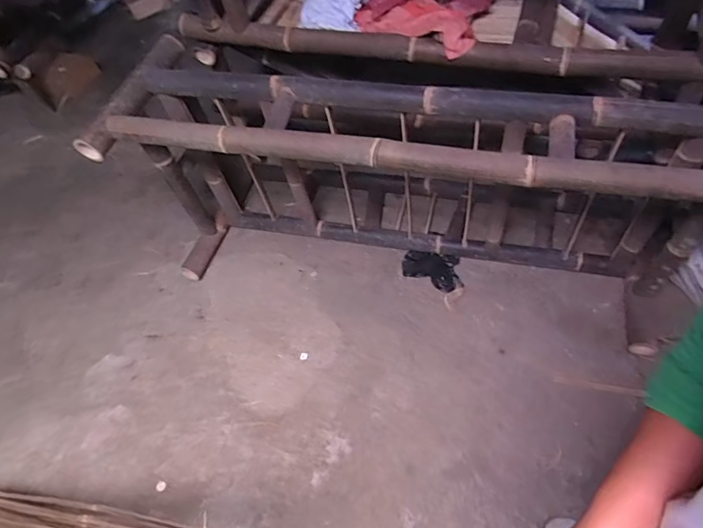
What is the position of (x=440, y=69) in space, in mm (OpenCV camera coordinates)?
(292, -632, 1484)

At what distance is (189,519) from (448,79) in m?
1.607

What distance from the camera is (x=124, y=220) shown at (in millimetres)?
2186

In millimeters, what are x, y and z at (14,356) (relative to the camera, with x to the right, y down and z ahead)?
(-1312, 362, 1857)

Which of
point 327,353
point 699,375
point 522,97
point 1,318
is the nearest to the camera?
point 699,375

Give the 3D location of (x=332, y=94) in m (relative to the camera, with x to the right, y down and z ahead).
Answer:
(-0.050, -0.472, 1.286)

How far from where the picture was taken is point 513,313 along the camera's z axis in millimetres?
1648

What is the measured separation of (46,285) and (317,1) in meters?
1.640

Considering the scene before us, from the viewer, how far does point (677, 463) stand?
39.9cm

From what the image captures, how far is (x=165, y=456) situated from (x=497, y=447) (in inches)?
42.12

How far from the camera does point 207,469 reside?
1478 mm

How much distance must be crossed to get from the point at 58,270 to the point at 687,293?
2517mm

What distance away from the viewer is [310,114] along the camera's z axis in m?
1.812

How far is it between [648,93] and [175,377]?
74.91 inches

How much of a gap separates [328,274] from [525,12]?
113.5 centimetres

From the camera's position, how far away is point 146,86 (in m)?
1.398

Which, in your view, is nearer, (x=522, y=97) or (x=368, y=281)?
(x=522, y=97)

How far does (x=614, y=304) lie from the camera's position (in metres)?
1.568

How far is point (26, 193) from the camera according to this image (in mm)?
2390

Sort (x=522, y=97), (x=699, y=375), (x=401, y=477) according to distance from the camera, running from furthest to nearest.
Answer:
(x=401, y=477) > (x=522, y=97) > (x=699, y=375)

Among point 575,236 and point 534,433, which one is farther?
point 575,236

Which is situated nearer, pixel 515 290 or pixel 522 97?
pixel 522 97

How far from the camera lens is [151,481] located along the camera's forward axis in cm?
148.3
